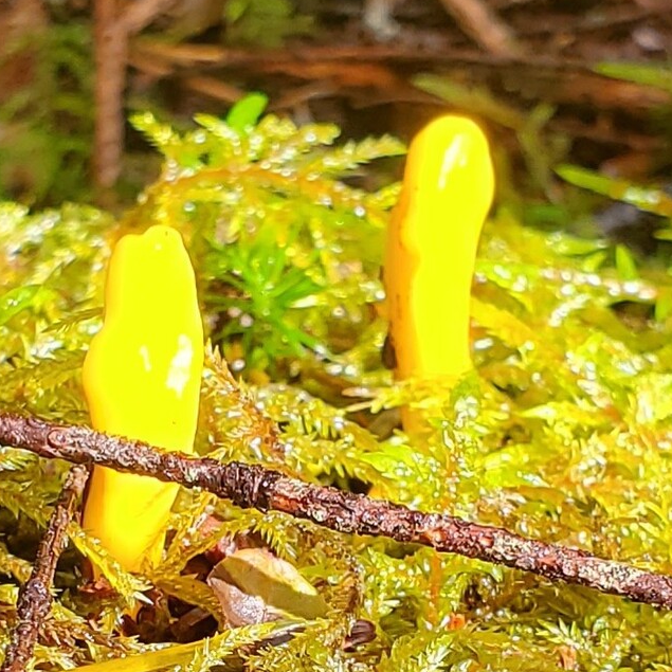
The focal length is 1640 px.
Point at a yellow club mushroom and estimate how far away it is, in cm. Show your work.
Pixel: (142, 387)
Edges: (131, 570), (157, 225)
Span in the image = √((157 - 131)² + (570 - 225)²) = 346 px
True span ≈ 3.4 cm
Distance from the camera = focal length · true span / span in the image = 1640 · 3.4 / 346 = 16.1 cm
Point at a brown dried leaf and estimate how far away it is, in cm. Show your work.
Pixel: (261, 589)
Edges: (210, 575), (326, 606)
Span in the image = √((326 - 210)² + (606 - 575)²) = 120 px
True span ≈ 1.2 cm
Distance from the camera = focal length · true span / span in the image = 1640 · 1.2 / 120 = 16.4 cm
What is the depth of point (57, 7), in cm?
41.6
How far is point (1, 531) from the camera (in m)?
0.175
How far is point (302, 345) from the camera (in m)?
0.205
